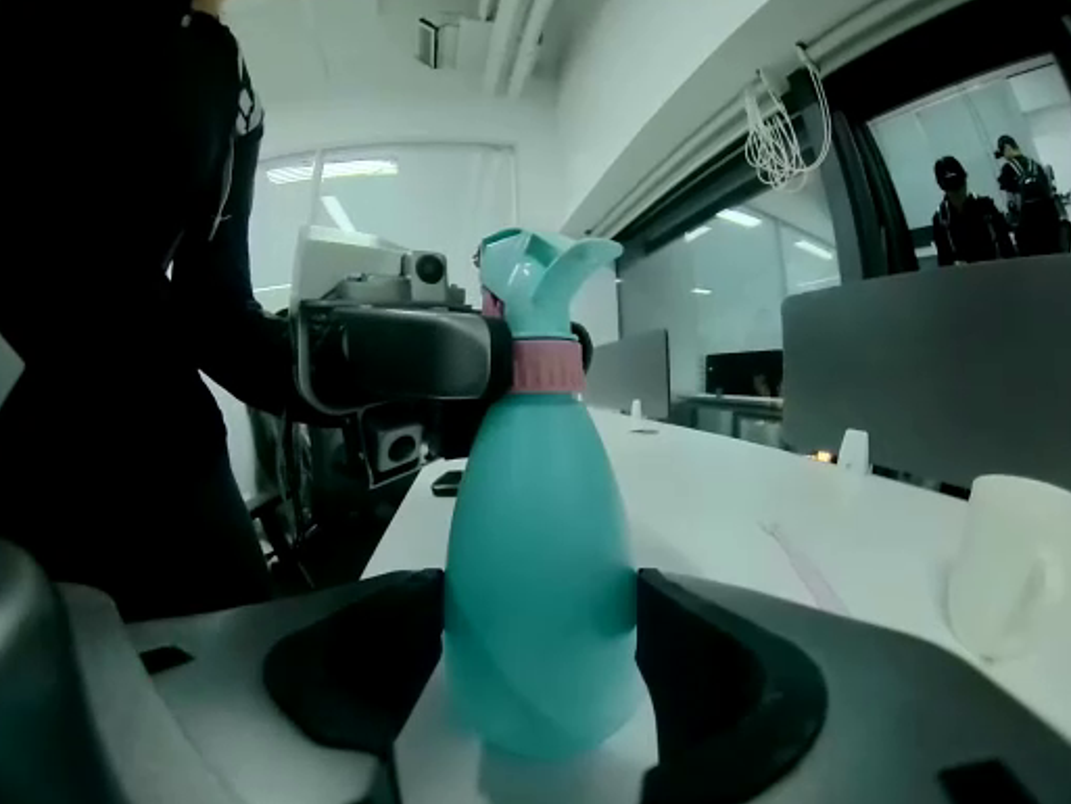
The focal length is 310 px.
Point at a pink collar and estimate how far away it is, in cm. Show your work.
Location: (543, 366)
Edges: (512, 366), (583, 366)
Apparent size = 583 - 512 = 71 px
Physical size ~ 2.0 cm
Distance = focal length * physical size / apparent size = 310 * 2.0 / 71 = 8.7 cm
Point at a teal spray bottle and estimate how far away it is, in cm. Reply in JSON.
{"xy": [537, 571], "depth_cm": 7.3}
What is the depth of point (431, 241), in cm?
158.9
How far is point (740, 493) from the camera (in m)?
0.315
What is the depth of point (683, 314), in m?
1.601
